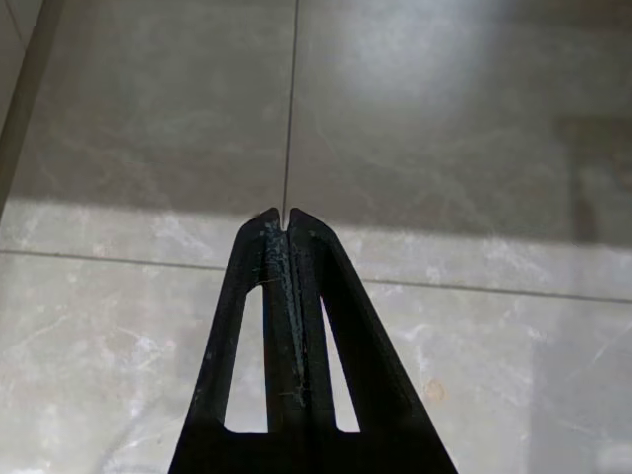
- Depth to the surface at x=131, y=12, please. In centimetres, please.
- That's 102.4 cm.
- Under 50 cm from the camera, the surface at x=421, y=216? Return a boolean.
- false
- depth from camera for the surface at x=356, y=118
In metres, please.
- Roughly 0.960 m.
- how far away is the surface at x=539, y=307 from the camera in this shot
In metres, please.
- Roughly 0.850 m.
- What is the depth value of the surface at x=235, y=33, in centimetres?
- Somewhere near 102.0 cm.
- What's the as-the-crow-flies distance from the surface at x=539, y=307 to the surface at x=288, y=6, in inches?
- Somewhere around 23.5 in.
